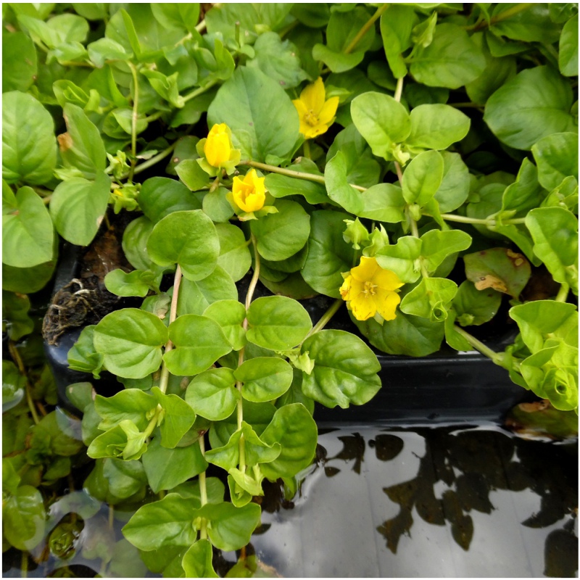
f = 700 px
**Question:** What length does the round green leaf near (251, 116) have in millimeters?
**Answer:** Roughly 35 millimeters.

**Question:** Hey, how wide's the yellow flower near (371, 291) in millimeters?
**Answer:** Roughly 22 millimeters.

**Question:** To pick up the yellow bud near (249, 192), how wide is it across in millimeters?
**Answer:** Roughly 14 millimeters.

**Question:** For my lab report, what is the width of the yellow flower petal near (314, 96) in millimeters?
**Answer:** Roughly 9 millimeters.

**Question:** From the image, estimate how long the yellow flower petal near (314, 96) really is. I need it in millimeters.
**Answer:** Roughly 13 millimeters.

